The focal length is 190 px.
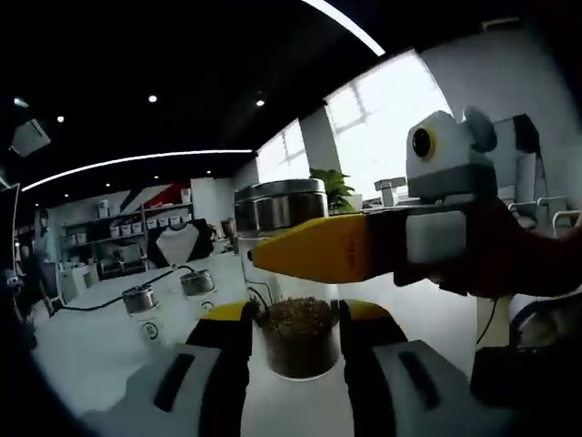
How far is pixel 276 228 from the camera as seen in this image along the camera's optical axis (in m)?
0.087

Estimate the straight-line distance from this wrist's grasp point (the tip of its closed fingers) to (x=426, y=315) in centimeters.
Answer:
15.5

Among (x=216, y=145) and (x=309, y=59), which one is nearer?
(x=309, y=59)

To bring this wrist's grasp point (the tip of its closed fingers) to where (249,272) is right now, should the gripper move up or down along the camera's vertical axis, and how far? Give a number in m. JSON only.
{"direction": "up", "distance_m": 0.021}

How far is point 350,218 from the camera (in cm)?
6.7

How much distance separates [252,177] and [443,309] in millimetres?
4752

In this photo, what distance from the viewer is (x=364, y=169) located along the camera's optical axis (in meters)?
2.430

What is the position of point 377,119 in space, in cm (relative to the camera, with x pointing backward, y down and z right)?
(-212.1, -129.5, 105.2)

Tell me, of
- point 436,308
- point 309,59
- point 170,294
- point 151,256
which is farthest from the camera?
point 309,59

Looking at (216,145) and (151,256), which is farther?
(216,145)

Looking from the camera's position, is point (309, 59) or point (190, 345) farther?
point (309, 59)

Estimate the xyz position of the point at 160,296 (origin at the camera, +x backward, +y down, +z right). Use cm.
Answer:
(-37.1, 20.1, -35.5)

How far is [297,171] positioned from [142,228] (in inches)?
153.06

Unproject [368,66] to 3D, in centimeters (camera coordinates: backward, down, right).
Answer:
(-189.0, -210.7, 98.3)

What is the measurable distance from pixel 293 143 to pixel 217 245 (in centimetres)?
224.0

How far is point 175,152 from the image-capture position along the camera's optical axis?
9.711ft

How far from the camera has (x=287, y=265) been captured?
0.070 metres

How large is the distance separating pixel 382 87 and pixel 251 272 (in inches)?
109.78

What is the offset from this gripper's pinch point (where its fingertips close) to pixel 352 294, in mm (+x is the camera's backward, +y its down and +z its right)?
(-144, 66, 86)

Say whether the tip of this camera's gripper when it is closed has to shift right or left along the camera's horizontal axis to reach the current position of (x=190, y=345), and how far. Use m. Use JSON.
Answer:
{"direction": "left", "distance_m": 0.044}

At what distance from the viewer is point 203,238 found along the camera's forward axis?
3.551ft

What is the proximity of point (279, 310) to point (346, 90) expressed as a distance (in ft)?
10.153

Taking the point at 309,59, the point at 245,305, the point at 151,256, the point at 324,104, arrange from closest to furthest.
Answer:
the point at 245,305 < the point at 151,256 < the point at 309,59 < the point at 324,104

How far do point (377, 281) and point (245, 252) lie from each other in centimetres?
26.5

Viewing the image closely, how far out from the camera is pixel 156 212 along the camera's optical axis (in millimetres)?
3852

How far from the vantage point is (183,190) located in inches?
169.14

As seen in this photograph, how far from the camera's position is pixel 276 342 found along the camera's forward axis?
3.61 inches
